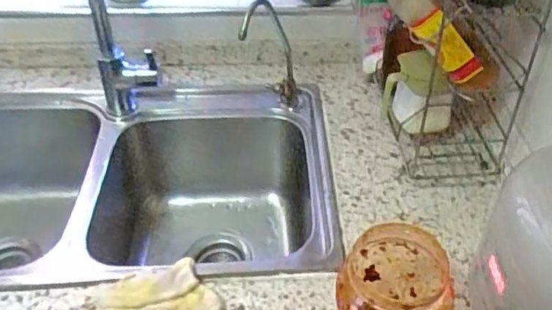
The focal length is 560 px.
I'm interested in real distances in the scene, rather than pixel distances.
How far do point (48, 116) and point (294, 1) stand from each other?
507 millimetres

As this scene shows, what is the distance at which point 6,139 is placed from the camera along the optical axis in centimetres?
112.3

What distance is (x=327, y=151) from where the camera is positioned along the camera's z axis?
87.0cm

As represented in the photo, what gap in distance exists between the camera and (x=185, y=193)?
3.365ft

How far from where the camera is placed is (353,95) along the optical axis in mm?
971

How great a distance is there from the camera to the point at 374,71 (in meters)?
0.963

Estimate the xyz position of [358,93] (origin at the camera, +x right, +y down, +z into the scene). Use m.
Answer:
(0.148, -0.109, 0.972)

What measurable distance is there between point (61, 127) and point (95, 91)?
0.162 meters

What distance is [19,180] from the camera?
115.3 centimetres

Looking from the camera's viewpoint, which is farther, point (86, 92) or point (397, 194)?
point (86, 92)

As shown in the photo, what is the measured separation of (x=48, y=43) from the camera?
98.8 cm

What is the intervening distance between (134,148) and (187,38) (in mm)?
217

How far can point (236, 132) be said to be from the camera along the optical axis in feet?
3.149

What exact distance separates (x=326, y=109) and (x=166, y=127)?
0.889 feet

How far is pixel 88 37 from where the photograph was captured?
38.36 inches

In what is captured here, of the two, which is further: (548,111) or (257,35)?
(257,35)

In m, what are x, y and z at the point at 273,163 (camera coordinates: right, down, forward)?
(-0.001, 0.013, 0.983)

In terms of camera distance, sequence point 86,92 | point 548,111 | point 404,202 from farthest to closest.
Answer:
point 86,92
point 404,202
point 548,111

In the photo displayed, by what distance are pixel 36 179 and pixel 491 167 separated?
2.823ft

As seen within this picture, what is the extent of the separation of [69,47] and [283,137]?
0.402 meters

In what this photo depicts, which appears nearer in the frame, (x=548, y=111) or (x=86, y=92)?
(x=548, y=111)

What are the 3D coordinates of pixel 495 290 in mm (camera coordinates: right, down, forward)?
(219, 135, 548)

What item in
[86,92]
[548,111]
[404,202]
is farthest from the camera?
[86,92]
